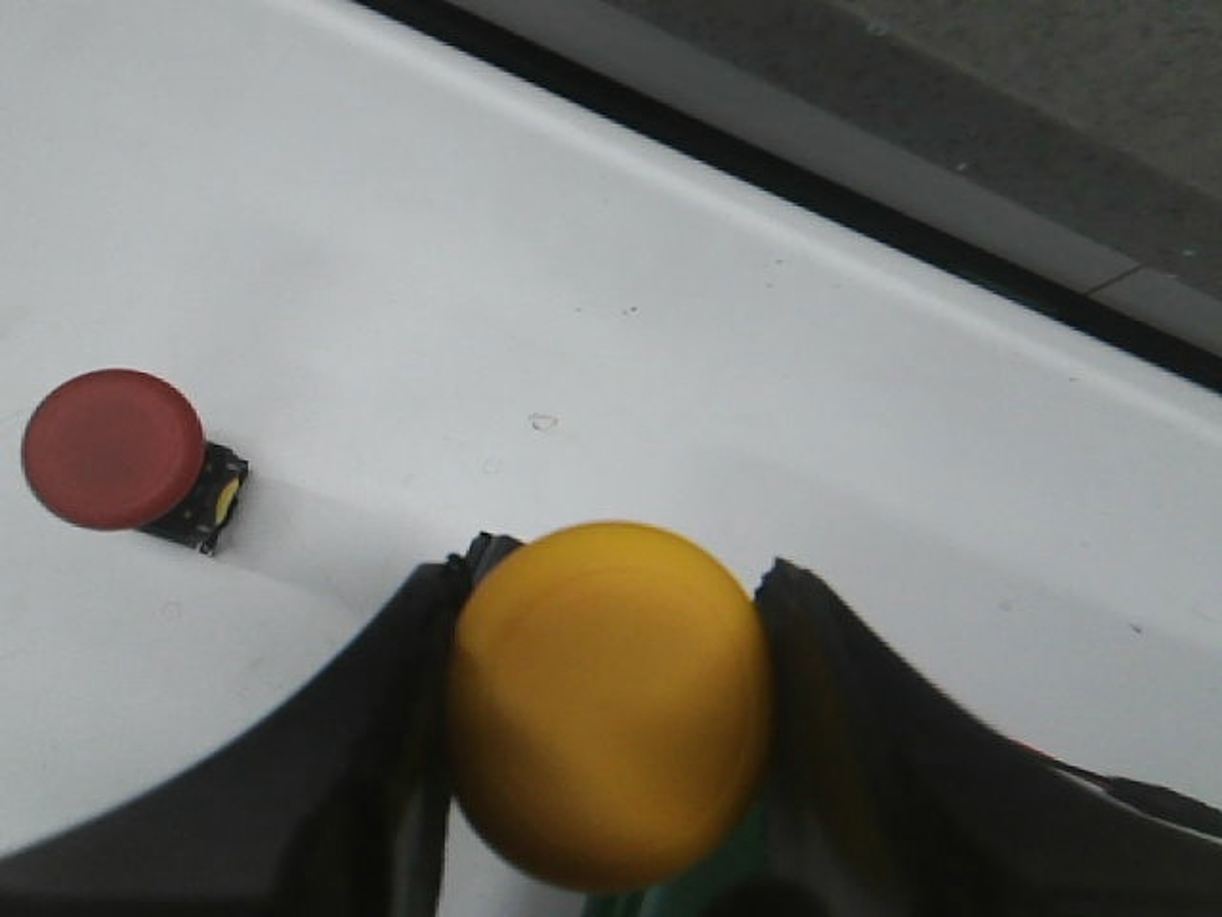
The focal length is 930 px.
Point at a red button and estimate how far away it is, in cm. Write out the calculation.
Location: (119, 455)
Endpoints: (114, 369), (114, 530)
Span in the image = 530 - 369 = 161 px
True span ≈ 3.7 cm
Distance = focal length · true span / span in the image = 930 · 3.7 / 161 = 21.4 cm
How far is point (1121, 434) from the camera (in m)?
0.370
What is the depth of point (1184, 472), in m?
0.372
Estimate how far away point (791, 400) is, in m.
0.342
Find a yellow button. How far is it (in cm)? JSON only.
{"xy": [608, 703], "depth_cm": 10.3}
